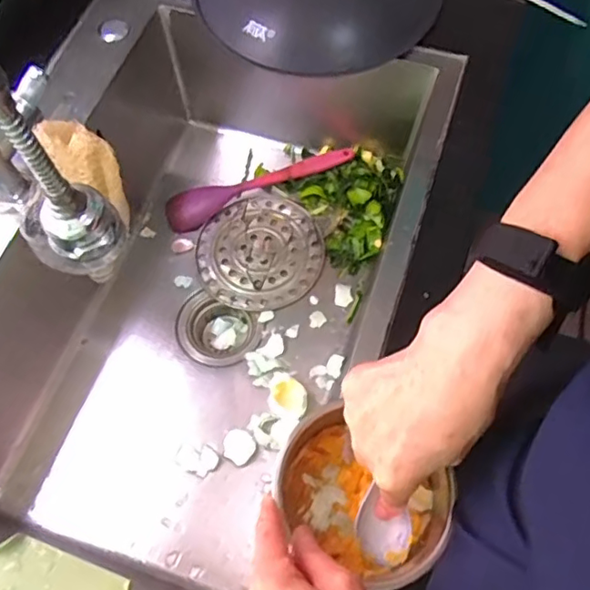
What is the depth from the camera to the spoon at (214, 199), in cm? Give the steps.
Edge pixels: (170, 227), (349, 147)
True size parallel to the image plane ≈ 27.1 cm
Size in the image = √((349 - 170)² + (227 - 147)²) = 196 px
Focal length ≈ 570 px
Distance from the camera = focal length · true size / size in the image = 570 · 27.1 / 196 = 78.8 cm
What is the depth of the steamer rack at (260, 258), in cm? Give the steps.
Edge pixels: (195, 253), (325, 253)
True size parallel to the image plane ≈ 17.3 cm
Size in the image = 325 - 195 = 130 px
Distance from the camera = focal length · true size / size in the image = 570 · 17.3 / 130 = 75.9 cm
